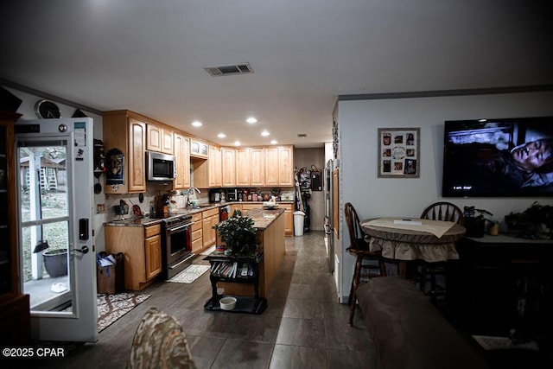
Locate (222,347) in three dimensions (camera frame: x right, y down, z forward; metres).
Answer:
(-0.48, 1.45, 2.24)

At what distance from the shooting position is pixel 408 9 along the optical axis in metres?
1.47

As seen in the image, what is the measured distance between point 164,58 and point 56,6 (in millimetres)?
699

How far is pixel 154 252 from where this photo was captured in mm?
3572

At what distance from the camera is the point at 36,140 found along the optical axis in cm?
229

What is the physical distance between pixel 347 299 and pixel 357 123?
208cm

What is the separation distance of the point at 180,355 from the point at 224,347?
5.27ft

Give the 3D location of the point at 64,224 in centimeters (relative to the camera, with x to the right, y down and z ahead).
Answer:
(-210, 39, 251)

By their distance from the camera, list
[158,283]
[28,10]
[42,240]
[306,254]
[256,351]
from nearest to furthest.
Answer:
1. [28,10]
2. [256,351]
3. [42,240]
4. [158,283]
5. [306,254]

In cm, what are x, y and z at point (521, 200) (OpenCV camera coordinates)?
(269, 17, 277)

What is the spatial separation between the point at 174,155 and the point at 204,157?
4.05ft

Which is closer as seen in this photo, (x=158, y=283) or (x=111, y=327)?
(x=111, y=327)

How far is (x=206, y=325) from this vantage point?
8.54 ft

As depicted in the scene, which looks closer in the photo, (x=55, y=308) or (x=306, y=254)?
(x=55, y=308)

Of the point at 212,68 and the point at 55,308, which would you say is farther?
the point at 55,308

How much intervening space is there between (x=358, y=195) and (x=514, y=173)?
1.63m

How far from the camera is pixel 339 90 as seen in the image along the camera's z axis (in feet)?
9.12

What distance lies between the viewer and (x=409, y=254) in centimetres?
216

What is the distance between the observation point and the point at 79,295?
2.31 m

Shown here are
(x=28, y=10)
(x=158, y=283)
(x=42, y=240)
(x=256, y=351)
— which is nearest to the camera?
(x=28, y=10)

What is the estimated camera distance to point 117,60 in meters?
2.04

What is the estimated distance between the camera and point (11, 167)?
2166mm

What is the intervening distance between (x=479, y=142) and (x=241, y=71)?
2.60 metres
